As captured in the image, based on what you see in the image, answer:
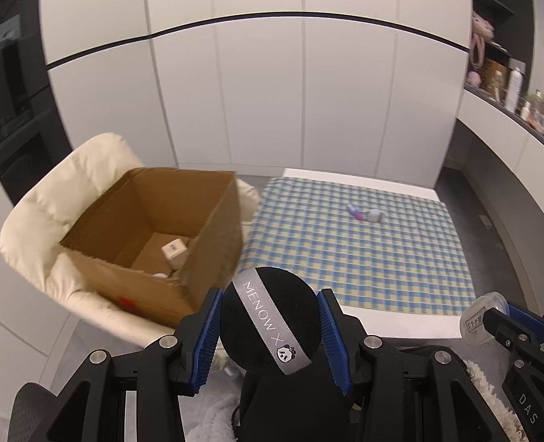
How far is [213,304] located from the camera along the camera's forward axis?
10.2 centimetres

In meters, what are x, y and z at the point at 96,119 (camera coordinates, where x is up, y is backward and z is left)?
(0.498, -0.879, 0.828)

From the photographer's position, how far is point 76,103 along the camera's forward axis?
2.398ft

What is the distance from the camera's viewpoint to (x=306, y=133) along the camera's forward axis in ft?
4.529

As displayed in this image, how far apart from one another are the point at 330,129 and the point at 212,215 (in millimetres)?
1150

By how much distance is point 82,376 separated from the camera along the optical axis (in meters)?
0.046

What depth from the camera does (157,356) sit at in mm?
63

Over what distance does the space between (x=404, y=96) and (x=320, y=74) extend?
474 millimetres

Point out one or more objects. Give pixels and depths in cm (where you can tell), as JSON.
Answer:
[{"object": "cream chair", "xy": [50, 219]}, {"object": "checked worktop", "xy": [370, 251], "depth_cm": 55.9}, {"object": "open cardboard box", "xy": [158, 239], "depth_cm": 65.8}, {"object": "small bottle", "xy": [366, 215], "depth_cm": 62.7}, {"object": "black puff", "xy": [269, 325], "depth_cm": 10.2}]

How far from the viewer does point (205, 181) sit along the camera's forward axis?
1.727 feet

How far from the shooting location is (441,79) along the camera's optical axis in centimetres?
93.9

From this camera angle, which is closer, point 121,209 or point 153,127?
point 121,209

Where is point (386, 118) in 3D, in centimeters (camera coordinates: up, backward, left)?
(58.2, -120.0, -64.0)

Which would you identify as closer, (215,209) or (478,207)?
(215,209)

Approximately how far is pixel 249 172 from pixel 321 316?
159.3 cm

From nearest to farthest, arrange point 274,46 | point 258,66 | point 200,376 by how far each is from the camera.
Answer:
point 200,376 → point 274,46 → point 258,66

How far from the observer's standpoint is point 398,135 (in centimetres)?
124.4

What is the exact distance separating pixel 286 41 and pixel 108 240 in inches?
47.25
